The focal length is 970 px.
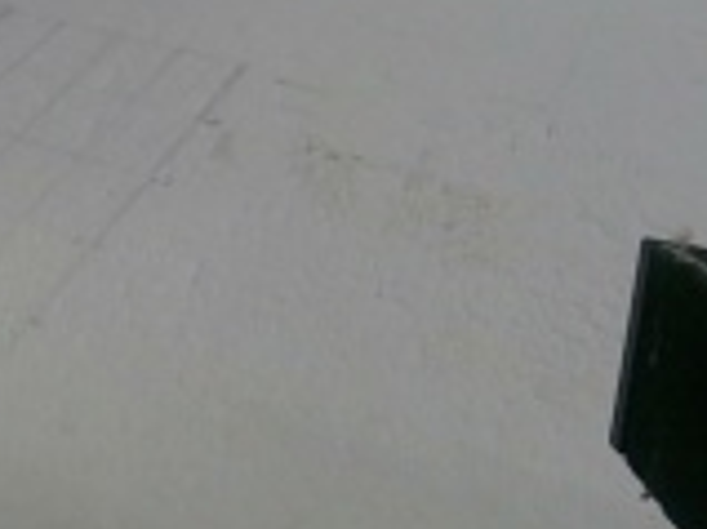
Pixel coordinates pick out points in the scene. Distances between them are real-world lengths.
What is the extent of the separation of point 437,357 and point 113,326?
0.063 m

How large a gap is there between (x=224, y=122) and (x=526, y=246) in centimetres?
7.7

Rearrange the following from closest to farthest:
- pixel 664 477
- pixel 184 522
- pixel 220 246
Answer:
pixel 664 477 → pixel 184 522 → pixel 220 246

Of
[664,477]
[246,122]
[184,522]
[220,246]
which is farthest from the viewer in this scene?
[246,122]

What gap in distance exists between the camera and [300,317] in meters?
0.191

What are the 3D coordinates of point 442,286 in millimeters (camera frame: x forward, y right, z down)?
(198, 16, 4)

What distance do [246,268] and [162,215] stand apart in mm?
25

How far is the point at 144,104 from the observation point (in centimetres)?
23.8

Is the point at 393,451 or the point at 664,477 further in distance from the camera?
the point at 393,451

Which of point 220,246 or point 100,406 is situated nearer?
point 100,406

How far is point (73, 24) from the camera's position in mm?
263

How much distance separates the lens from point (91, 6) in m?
0.270

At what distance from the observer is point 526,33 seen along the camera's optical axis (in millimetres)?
259

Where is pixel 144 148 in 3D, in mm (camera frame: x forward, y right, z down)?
(226, -50, -28)

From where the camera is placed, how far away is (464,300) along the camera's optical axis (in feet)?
0.642

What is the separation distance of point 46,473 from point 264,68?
12.5 centimetres

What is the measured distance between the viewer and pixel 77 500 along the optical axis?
161mm

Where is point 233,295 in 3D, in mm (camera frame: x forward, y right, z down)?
(194, -25, 6)

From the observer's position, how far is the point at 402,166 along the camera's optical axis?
0.730 feet

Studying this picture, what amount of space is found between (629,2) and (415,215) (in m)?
0.099

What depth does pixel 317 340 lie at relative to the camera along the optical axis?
18.7cm

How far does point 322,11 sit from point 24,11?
86mm

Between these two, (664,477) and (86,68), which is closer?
(664,477)
